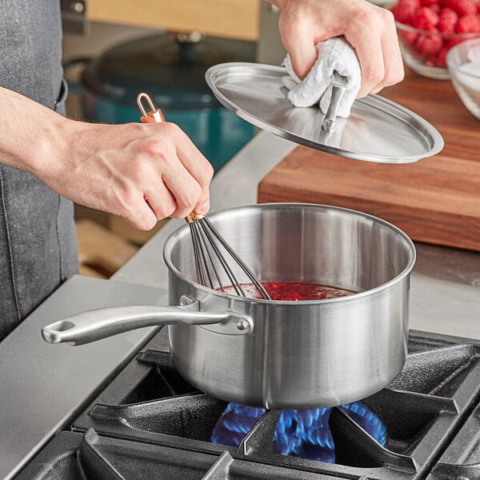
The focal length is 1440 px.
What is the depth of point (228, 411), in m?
1.148
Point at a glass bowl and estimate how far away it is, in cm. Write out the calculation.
Position in the image: (429, 49)
Edges: (400, 46), (479, 37)
Size in the image = √((479 - 400)² + (46 - 37)²) = 80 px
Physical size ≈ 10.2 cm
Distance from the camera = focal length · physical size / size in the image = 1440 · 10.2 / 80 = 183.6 cm
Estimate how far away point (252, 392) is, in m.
1.080
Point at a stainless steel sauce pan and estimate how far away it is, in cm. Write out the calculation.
Position in the image: (282, 328)
Edges: (46, 338), (407, 293)
Size in the image = √((407 - 46)² + (338 - 293)²) = 364 px
Physical size ≈ 27.5 cm
Distance from the camera = focal length · physical size / size in the image = 1440 · 27.5 / 364 = 108.8 cm
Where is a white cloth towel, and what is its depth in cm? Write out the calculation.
Position in the image: (323, 77)
Edges: (291, 102), (356, 55)
Size in the image = √((356 - 291)² + (102 - 55)²) = 80 px
Physical size ≈ 6.7 cm
Distance from the camera = focal length · physical size / size in the image = 1440 · 6.7 / 80 = 120.6 cm
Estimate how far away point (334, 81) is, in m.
1.187
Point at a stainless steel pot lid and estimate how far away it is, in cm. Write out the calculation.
Position in the image: (305, 125)
Edges: (207, 82), (439, 150)
Size in the image = √((439 - 207)² + (150 - 82)²) = 242 px
Physical size ≈ 20.4 cm
Distance from the camera = focal length · physical size / size in the image = 1440 · 20.4 / 242 = 121.4 cm
